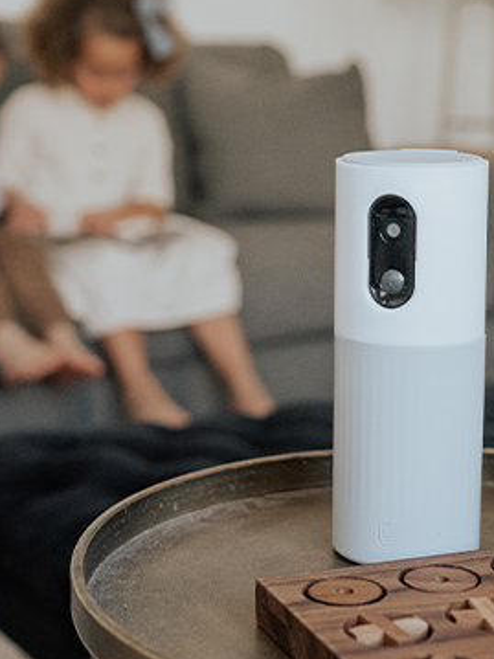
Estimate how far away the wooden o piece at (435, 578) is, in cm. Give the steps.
Edges: (399, 578), (480, 578)
Actual size ≈ 5.5 cm
Size in the image = 480 - 399 = 81 px
Focal length ≈ 1280 px
Depth = focal length · actual size / size in the image = 1280 · 5.5 / 81 = 86.9 cm
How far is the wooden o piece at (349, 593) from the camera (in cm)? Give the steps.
Edges: (303, 591), (385, 591)
Actual size ≈ 5.4 cm
Size in the image = 385 - 303 = 82 px
Depth = focal length · actual size / size in the image = 1280 · 5.4 / 82 = 84.3 cm
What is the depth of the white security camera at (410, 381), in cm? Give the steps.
Edges: (413, 149), (408, 557)
Actual size ≈ 30.5 cm
Size in the image = √((413 - 408)² + (557 - 149)²) = 408 px
Depth = focal length · actual size / size in the image = 1280 · 30.5 / 408 = 95.7 cm
